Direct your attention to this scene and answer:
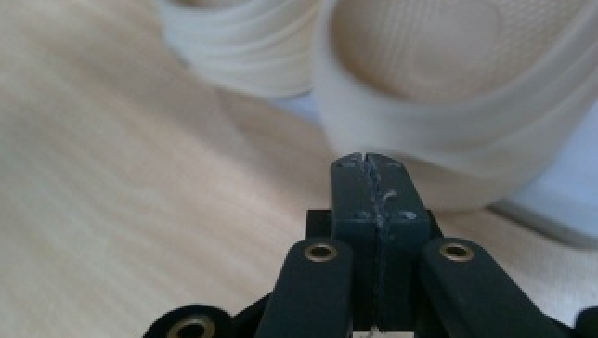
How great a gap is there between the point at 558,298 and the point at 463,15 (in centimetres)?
10.1

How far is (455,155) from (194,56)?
0.360 feet

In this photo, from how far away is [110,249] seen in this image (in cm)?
18.9

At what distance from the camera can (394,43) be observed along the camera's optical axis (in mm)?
136

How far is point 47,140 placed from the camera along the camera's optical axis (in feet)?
0.76

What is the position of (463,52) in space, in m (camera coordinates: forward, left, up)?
(0.130, -0.055, 0.039)

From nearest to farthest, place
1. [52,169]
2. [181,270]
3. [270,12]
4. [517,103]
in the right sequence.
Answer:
[517,103] → [270,12] → [181,270] → [52,169]

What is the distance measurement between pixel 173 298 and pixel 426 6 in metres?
0.15

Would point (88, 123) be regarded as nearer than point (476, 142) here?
No

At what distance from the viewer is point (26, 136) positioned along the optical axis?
239 mm

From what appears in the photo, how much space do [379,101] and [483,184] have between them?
0.146ft

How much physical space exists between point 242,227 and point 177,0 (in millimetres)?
92

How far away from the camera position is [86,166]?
0.708 feet

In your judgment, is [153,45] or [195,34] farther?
[153,45]

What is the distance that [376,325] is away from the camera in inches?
3.20

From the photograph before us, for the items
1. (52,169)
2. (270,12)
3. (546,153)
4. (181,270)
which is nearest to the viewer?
(546,153)

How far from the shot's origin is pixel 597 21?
0.314 feet

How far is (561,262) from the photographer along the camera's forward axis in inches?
5.13

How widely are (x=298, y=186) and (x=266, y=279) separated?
0.132 ft

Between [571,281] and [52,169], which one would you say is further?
[52,169]

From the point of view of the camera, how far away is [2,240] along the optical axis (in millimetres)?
211

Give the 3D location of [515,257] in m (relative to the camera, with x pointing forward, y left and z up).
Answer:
(0.136, -0.076, -0.031)

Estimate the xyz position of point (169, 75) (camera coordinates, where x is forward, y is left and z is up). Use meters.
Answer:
(0.226, 0.070, 0.051)
